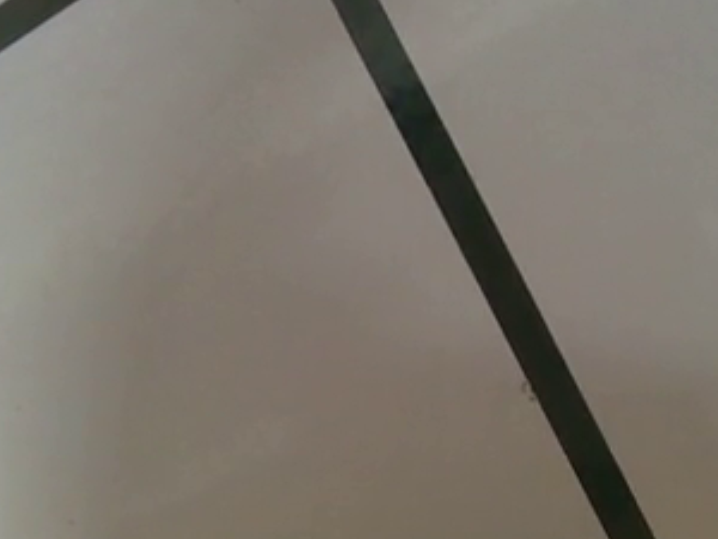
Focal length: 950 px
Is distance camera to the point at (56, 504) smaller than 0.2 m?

yes

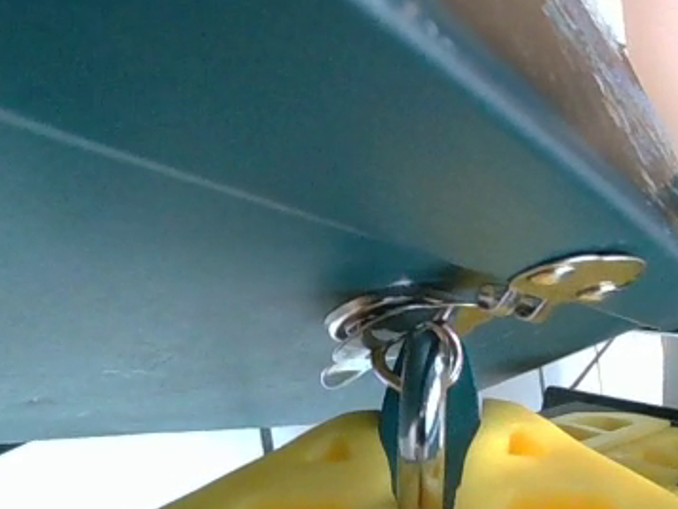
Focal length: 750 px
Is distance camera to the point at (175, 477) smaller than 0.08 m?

no

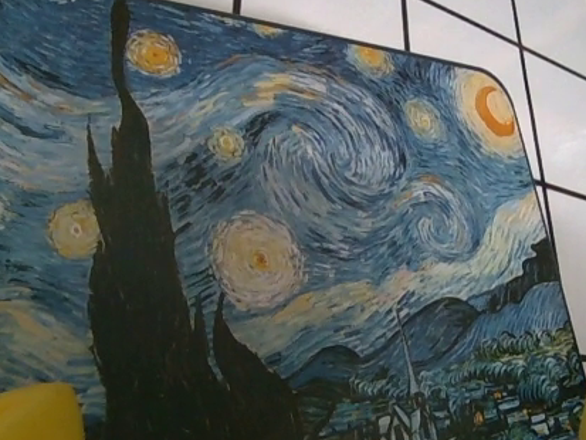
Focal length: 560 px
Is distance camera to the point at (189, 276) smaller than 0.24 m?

yes

